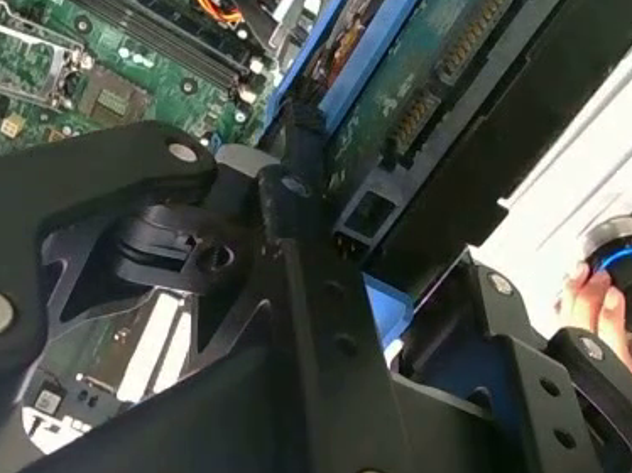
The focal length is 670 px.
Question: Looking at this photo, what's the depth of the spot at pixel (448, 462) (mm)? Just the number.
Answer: 81

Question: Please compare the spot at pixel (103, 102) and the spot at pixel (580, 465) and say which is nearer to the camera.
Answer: spot at pixel (580, 465)

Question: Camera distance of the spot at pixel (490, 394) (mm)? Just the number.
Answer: 96

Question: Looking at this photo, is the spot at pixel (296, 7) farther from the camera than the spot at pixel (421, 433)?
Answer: Yes.

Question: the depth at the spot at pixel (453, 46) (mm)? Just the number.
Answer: 105

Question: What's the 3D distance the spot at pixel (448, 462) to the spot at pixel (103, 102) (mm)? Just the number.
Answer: 411

